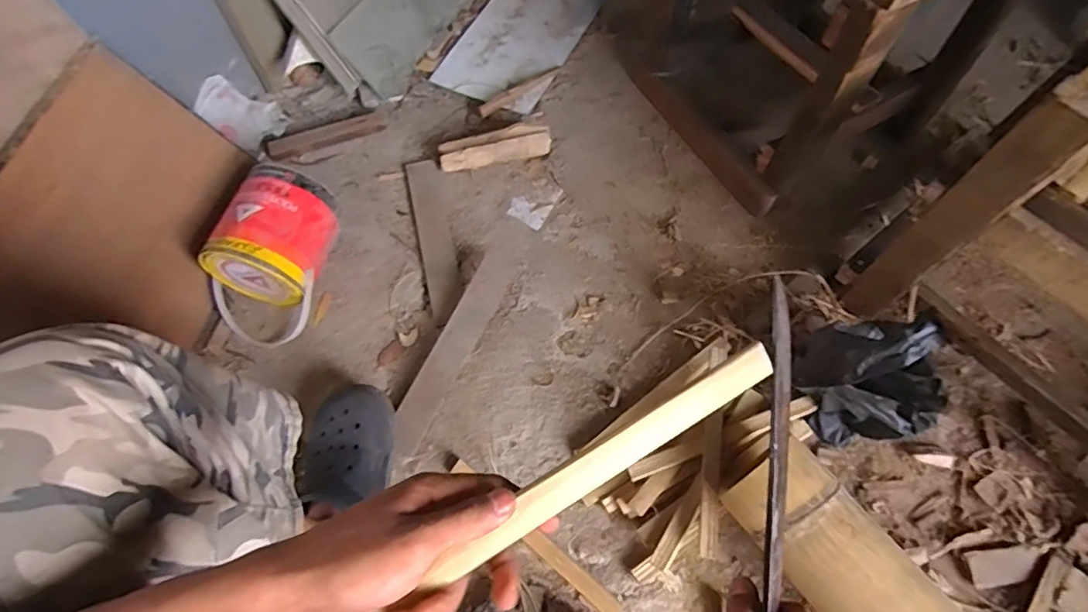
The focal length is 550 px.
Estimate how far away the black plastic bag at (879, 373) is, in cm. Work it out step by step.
Opposite edges: (791, 381), (942, 381)
True size ≈ 18.3 cm
Size in pixels = 942 - 791 = 151 px
Depth = focal length × true size / size in pixels = 550 × 18.3 / 151 = 66.7 cm
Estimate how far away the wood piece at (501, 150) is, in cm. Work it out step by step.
Opposite edges: (439, 156), (551, 136)
True size ≈ 20.0 cm
Size in pixels = √((551 - 439)² + (156 - 136)²) = 114 px
Depth = focal length × true size / size in pixels = 550 × 20.0 / 114 = 96.5 cm
